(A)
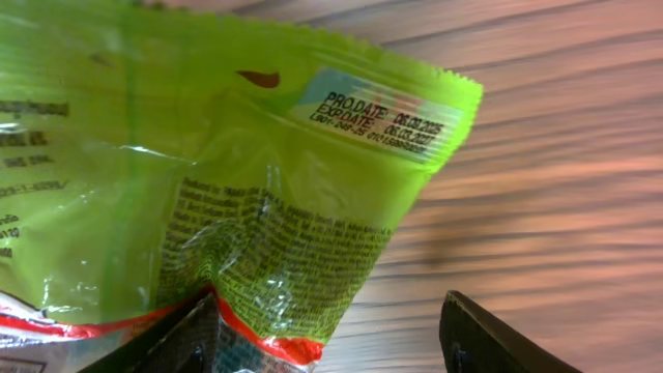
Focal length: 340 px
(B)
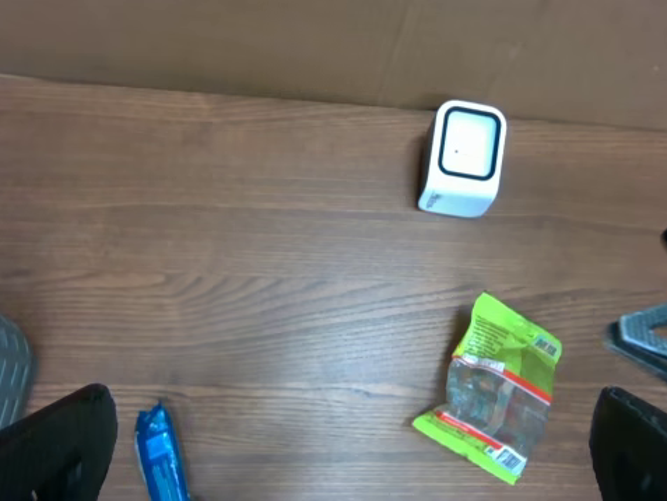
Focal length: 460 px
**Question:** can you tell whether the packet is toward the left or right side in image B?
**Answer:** right

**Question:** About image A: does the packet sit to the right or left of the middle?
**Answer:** left

